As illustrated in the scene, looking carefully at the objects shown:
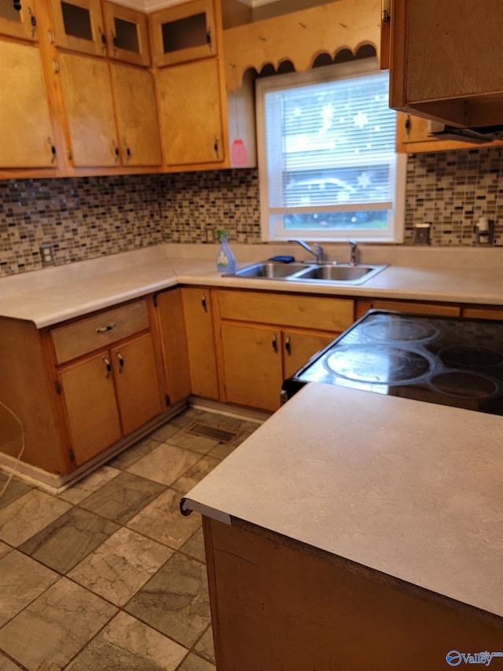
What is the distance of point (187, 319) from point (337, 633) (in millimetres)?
2241

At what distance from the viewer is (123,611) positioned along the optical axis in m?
1.68

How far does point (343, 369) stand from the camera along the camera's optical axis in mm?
1288

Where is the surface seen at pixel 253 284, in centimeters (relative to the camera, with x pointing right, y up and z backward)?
(1, 27, -257)

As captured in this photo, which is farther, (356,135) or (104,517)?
(356,135)

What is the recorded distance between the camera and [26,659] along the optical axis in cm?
152

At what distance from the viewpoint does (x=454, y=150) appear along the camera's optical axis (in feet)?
8.11

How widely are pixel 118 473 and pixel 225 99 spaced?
212cm

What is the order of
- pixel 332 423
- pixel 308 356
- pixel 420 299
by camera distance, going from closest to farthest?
pixel 332 423
pixel 420 299
pixel 308 356

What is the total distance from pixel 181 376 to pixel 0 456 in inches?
42.2

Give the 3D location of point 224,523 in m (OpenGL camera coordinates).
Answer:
(-0.05, -0.33, -0.83)

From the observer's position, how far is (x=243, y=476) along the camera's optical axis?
2.89 ft

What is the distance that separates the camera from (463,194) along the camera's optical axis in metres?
2.50

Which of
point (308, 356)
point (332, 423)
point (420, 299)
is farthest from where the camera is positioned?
point (308, 356)

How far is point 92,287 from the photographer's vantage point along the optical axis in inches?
103

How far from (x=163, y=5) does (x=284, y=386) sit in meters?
2.56

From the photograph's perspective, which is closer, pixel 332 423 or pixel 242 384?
pixel 332 423

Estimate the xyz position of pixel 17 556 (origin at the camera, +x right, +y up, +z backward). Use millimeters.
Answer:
(-949, -896, -1950)

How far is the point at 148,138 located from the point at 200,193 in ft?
1.76

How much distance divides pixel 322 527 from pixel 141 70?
9.43 ft

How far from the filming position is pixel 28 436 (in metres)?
2.38

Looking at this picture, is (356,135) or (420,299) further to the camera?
(356,135)

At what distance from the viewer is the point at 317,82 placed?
9.05 ft
